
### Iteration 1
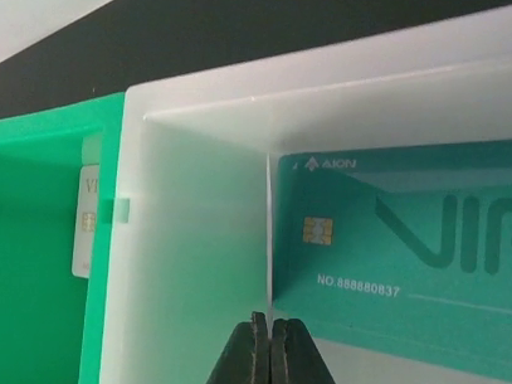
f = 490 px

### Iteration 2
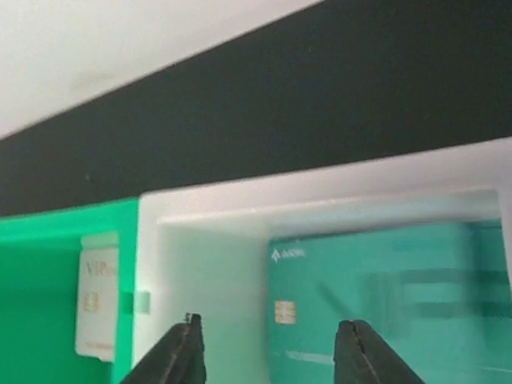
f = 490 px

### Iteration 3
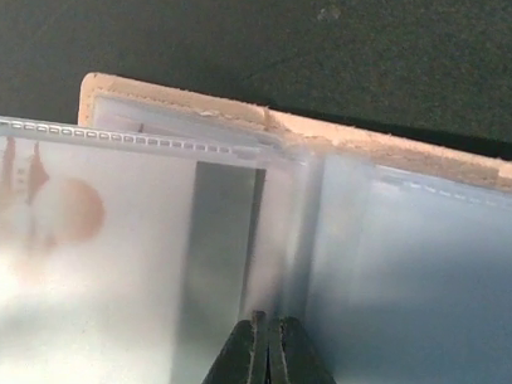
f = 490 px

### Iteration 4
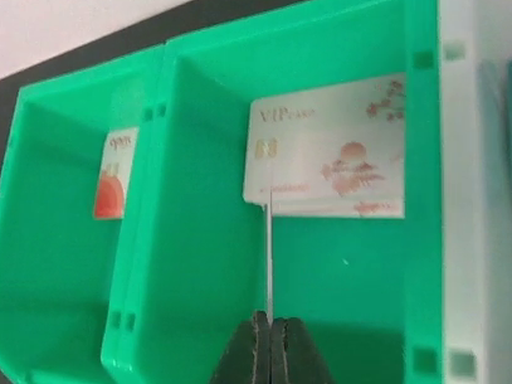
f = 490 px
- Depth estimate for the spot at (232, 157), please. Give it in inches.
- 9.3 inches
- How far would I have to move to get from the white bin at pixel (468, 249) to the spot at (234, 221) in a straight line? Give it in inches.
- 5.0 inches
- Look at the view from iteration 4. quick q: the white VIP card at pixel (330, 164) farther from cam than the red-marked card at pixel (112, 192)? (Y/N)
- N
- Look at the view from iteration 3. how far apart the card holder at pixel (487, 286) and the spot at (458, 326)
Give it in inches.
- 0.3 inches
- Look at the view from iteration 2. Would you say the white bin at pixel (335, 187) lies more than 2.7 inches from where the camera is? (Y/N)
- Y
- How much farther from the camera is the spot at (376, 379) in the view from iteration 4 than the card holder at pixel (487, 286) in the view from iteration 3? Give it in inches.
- 5.3 inches
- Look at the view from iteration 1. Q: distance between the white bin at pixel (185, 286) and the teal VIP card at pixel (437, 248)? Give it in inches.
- 2.8 inches
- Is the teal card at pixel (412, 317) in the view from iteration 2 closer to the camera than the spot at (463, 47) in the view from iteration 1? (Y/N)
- N
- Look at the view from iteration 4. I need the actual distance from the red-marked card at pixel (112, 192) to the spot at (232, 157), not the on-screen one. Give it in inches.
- 4.2 inches
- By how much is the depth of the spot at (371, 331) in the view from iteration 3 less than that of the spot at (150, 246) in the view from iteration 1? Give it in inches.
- 2.0 inches
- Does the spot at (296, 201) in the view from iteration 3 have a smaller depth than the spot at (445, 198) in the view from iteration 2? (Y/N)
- Y
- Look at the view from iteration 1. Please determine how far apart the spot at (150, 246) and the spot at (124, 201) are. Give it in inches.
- 0.6 inches
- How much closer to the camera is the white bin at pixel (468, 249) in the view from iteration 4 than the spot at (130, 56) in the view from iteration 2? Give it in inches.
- 6.1 inches
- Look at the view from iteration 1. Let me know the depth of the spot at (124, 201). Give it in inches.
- 5.3 inches
